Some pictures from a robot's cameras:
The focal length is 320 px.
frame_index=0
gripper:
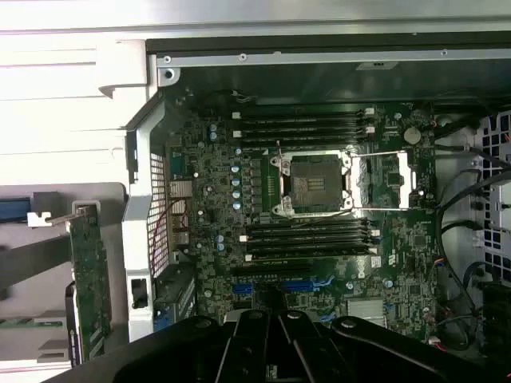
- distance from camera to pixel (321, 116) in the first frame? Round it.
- 36 cm
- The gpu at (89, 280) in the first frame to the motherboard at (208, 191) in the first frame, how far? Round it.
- 15 cm
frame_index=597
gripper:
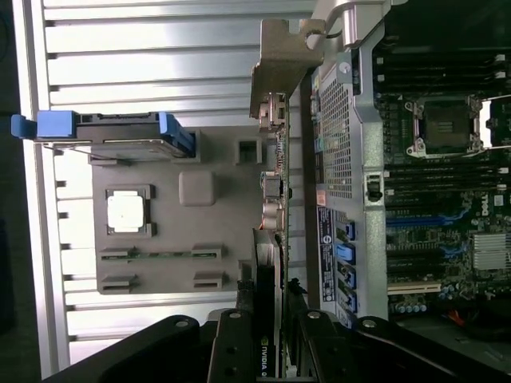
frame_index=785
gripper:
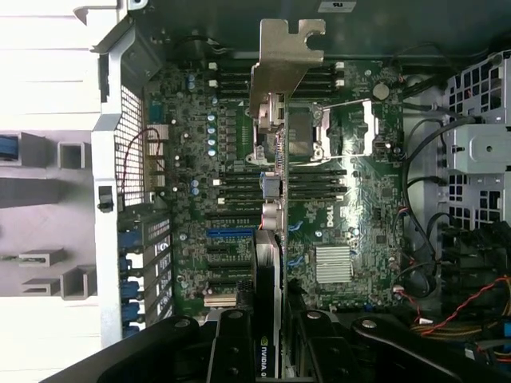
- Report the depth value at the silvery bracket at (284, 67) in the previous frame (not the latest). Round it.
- 12 cm
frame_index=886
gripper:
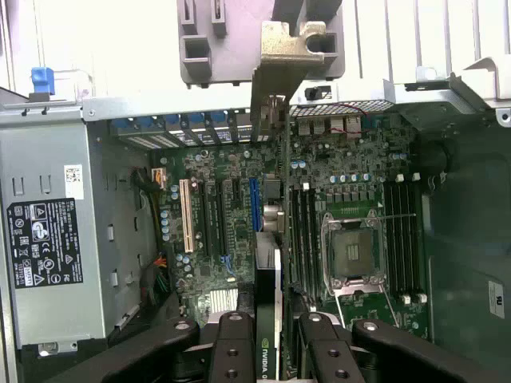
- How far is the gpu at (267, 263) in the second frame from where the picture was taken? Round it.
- 14 cm
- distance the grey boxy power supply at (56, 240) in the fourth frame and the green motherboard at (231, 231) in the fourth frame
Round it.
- 19 cm
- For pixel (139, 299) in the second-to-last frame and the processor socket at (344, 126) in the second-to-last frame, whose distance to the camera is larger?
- the processor socket at (344, 126) in the second-to-last frame
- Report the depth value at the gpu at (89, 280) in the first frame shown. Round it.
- 31 cm
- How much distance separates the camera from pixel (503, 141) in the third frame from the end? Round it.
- 39 cm
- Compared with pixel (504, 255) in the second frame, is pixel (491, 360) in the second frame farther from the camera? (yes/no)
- no
